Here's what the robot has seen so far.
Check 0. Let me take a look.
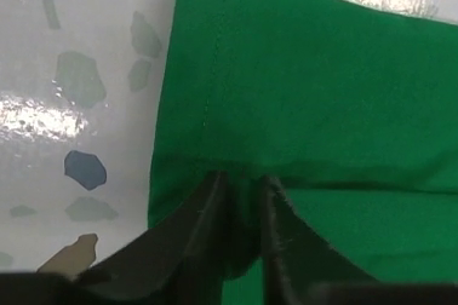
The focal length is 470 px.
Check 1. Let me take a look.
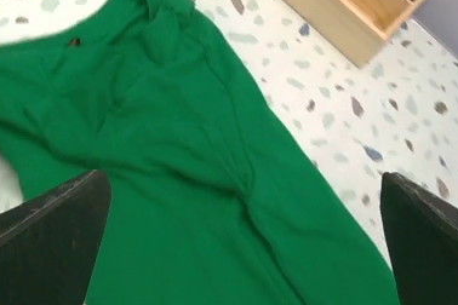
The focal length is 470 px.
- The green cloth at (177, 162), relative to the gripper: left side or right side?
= left
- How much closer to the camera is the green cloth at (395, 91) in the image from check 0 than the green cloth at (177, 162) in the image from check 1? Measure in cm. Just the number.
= 20
